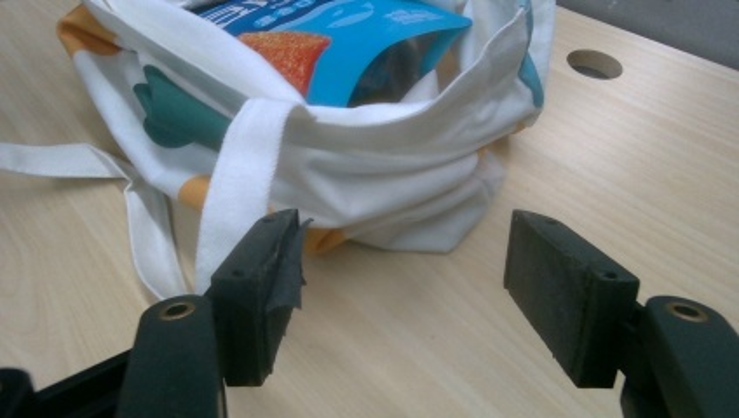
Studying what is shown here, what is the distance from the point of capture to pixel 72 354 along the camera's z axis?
19.4 cm

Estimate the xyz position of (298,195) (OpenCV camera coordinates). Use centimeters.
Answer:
(-3.0, -0.6, 16.5)

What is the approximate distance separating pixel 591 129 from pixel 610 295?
0.274 metres

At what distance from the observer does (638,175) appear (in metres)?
0.269

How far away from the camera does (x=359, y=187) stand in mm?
173

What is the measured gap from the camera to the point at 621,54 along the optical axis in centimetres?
35.7

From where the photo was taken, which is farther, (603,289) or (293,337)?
(293,337)

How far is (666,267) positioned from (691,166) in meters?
0.099

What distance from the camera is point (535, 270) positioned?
0.089m

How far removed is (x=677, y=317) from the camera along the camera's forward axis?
6.2cm

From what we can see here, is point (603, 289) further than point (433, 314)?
No

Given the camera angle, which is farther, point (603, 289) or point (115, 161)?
point (115, 161)

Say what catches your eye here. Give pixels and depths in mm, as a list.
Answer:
- packet (349, 33): 199 mm
- bag (375, 164): 169 mm

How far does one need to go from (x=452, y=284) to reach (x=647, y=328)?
0.514 feet

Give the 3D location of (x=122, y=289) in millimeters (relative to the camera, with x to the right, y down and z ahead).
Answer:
(-140, 46, 215)

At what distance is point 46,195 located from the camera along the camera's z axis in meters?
0.255

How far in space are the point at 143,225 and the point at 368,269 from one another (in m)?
0.139

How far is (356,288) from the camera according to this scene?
0.216 metres
